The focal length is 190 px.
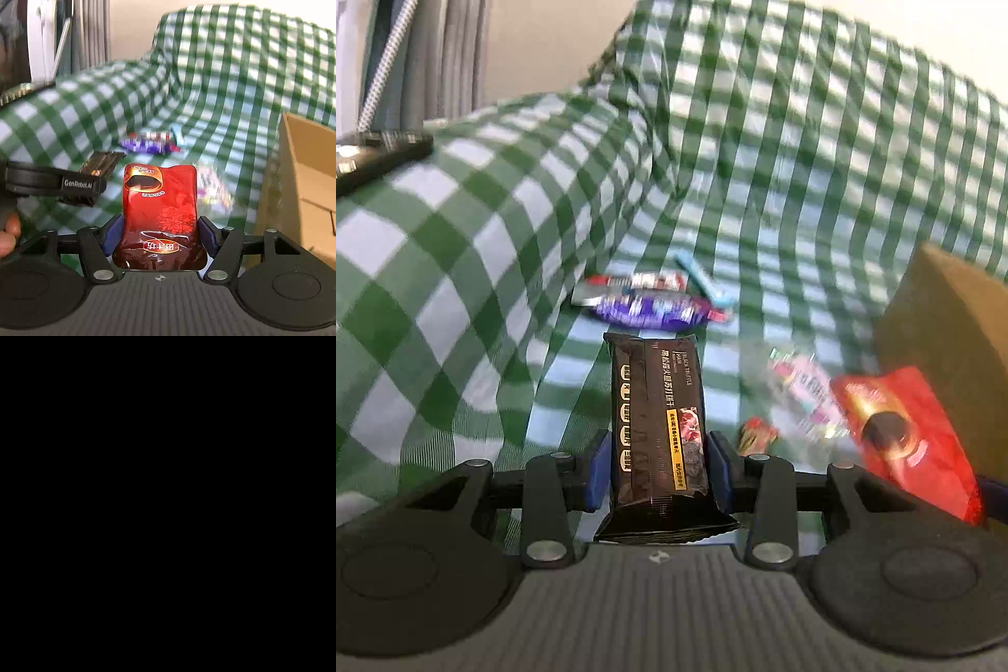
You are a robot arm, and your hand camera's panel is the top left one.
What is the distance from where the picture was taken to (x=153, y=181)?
163 millimetres

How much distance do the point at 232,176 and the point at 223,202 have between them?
9.5cm

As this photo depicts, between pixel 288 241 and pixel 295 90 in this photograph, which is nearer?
pixel 288 241

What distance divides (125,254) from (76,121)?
284 mm

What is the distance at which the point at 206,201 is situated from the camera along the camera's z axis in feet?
1.00

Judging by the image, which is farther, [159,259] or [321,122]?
[321,122]

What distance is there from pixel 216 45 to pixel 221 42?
2.1 cm

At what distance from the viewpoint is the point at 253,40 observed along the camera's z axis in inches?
18.76

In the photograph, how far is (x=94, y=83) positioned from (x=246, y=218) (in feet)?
1.32

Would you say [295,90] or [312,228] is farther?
[295,90]

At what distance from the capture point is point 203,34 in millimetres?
536

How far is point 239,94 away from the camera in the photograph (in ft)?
1.83

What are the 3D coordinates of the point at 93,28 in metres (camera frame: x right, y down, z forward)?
(-0.364, -0.707, 0.734)

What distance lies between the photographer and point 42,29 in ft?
2.22

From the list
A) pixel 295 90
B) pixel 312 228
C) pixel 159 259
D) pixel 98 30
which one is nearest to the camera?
pixel 159 259

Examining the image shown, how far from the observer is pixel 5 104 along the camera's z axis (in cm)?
22.5

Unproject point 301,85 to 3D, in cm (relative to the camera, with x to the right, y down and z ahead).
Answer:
(42.0, -26.0, 45.8)

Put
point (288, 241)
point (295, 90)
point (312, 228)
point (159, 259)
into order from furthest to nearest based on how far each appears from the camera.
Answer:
point (295, 90)
point (312, 228)
point (159, 259)
point (288, 241)

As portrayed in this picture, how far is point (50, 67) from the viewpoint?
2.671 feet

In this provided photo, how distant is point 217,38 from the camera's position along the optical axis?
0.52 m

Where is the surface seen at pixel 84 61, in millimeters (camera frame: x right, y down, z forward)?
(-382, -499, 740)

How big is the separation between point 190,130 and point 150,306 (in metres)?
0.51

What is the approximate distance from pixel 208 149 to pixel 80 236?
0.41 meters
